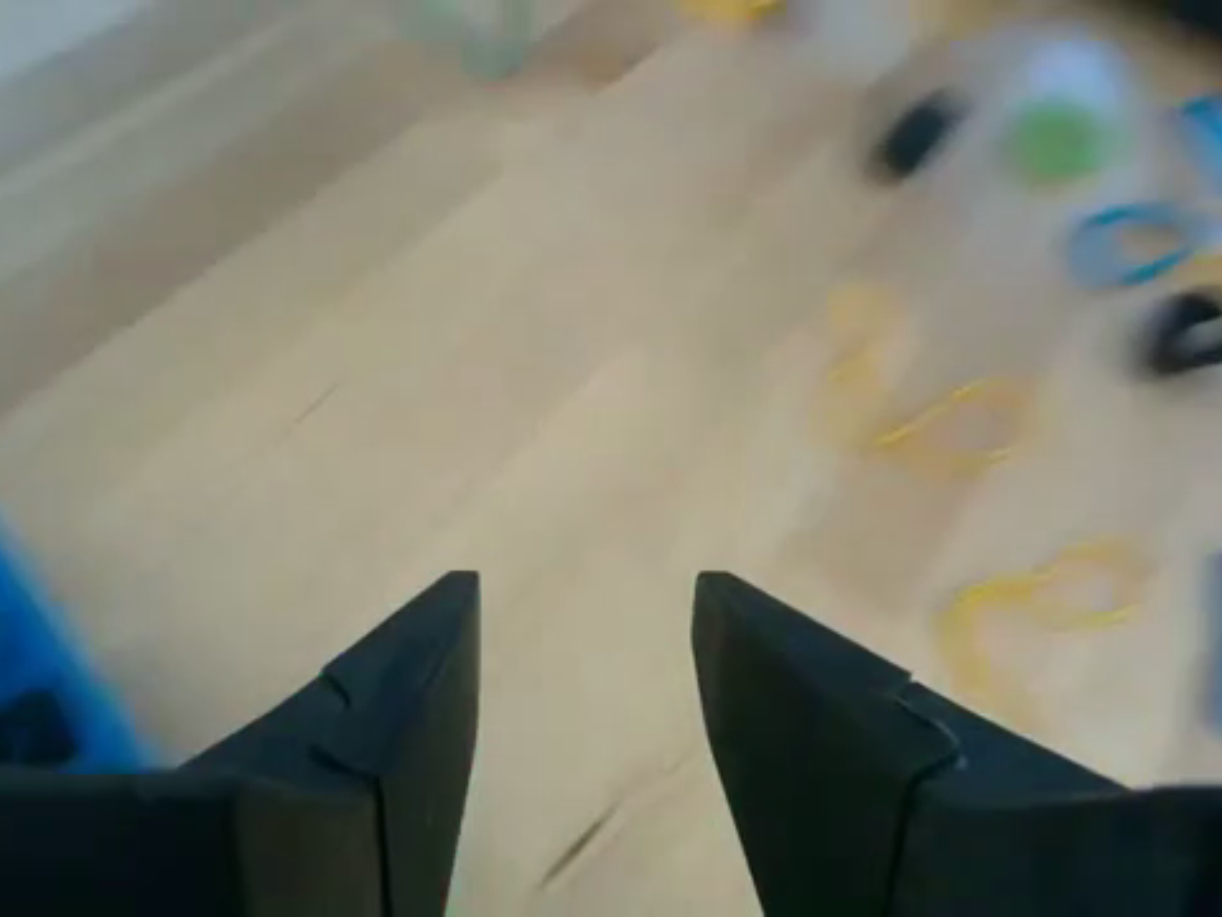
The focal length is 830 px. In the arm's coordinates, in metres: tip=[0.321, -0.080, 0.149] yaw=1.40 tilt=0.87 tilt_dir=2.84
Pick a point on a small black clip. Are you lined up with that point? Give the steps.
Small black clip: pixel (1205, 329)
Spot straight below the gripper: (463, 784)
Gap right in the image ≈ 0.315 m
Gap up in the image ≈ 0.187 m
Image right, in the arm's axes = (cos(yaw), sin(yaw)) = (cos(1.40), sin(1.40)) = (0.170, 0.985)
Image up, in the arm's axes = (-sin(yaw), cos(yaw)) = (-0.985, 0.170)
Move = gap right * image right + gap up * image up = 0.315 * (0.170, 0.985) + 0.187 * (-0.985, 0.170) = (-0.131, 0.342) m
New position = tip + move = (0.321, -0.080) + (-0.131, 0.342) = (0.190, 0.262) m
Length of the move = sqrt((-0.131)^2 + 0.342^2) = 0.366 m
Lined up (within 0.02 m)? 0.366 >= 0.02, so no
